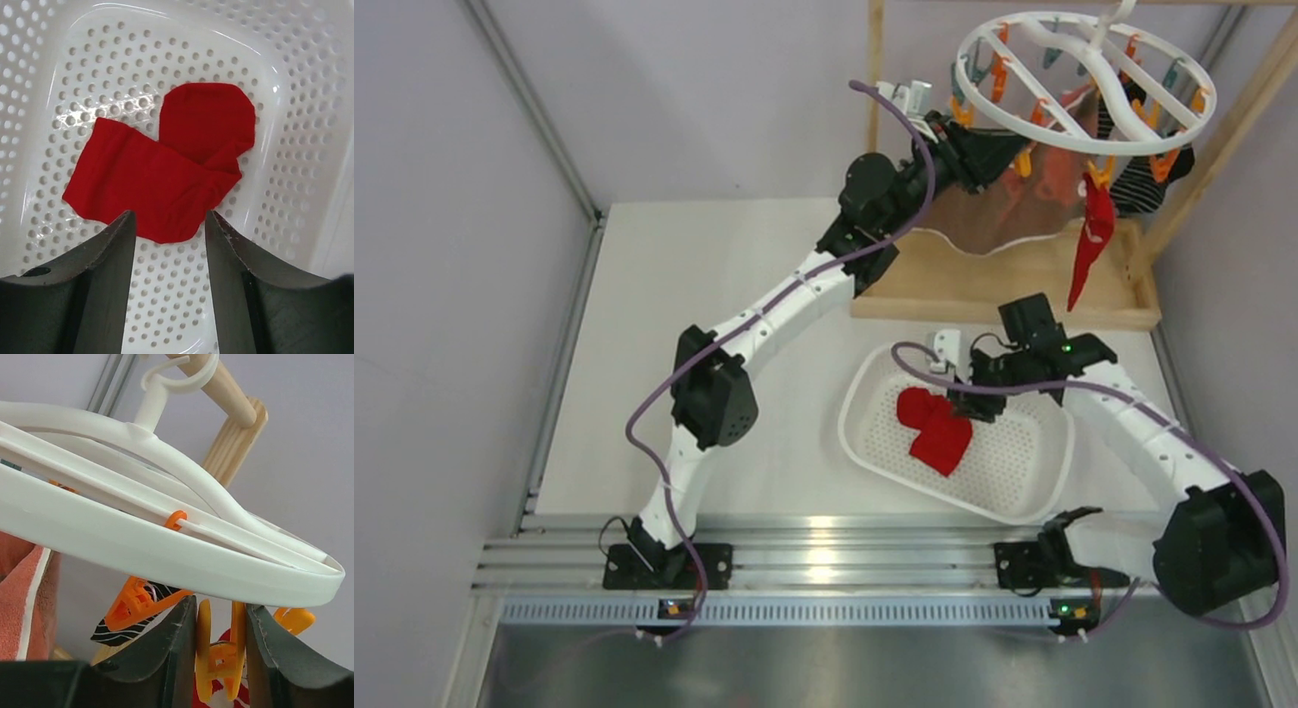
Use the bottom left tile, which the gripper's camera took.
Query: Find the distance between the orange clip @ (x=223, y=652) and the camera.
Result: Approximately 14.0 cm.
